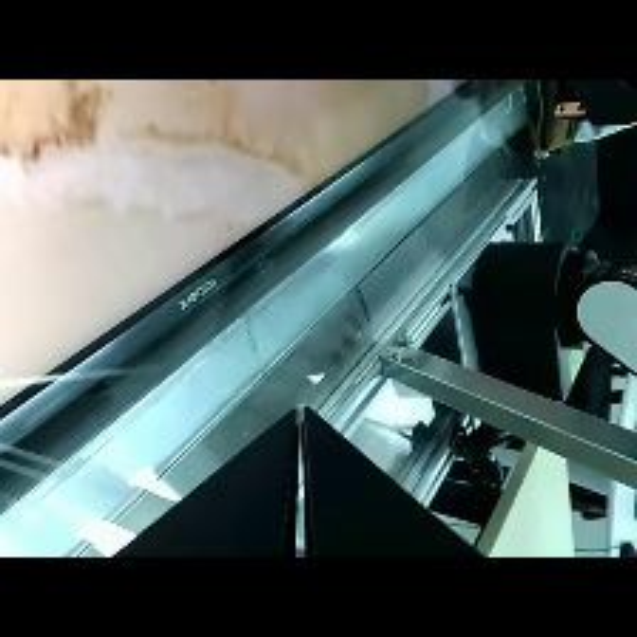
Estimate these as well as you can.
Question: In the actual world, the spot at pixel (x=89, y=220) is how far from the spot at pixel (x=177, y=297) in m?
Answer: 0.067 meters

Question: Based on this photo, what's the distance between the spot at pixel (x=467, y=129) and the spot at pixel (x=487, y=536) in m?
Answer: 0.386 meters

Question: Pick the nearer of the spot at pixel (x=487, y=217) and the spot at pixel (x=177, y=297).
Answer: The spot at pixel (x=177, y=297)

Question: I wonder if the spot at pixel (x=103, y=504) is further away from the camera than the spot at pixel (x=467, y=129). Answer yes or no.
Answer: No

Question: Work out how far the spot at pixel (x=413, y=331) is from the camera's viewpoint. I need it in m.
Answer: 0.515 meters

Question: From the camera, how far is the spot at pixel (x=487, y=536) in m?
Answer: 0.663 meters

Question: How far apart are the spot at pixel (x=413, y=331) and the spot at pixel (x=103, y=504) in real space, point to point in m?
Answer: 0.282 meters

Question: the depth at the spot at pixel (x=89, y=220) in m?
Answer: 0.307 meters

